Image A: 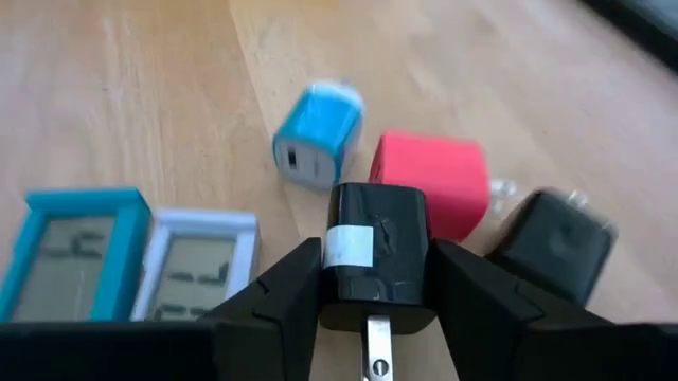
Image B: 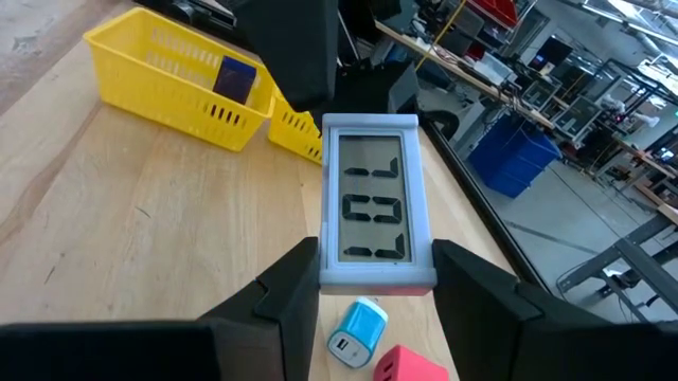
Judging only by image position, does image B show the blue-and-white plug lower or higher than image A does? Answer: Lower
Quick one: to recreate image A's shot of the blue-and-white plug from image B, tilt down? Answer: Yes
